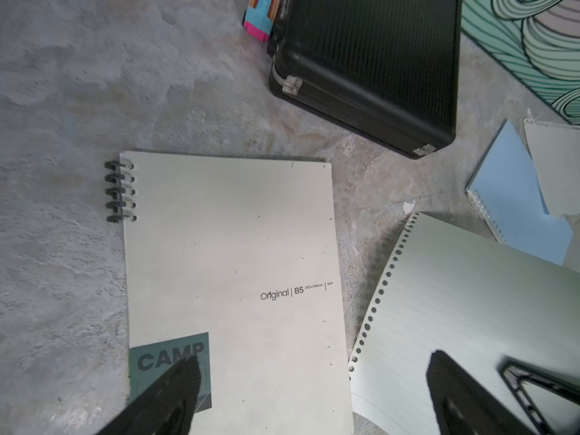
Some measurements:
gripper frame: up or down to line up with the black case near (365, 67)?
up
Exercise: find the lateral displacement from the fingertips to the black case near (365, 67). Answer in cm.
4.9 to the right
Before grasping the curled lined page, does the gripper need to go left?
no
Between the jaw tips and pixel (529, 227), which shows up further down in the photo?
the jaw tips
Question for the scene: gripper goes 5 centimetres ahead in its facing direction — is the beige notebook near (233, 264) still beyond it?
yes
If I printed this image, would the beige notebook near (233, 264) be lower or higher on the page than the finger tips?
higher
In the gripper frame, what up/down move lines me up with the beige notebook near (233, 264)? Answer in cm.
4.5 down
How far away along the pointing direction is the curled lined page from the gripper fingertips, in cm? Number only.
11.5
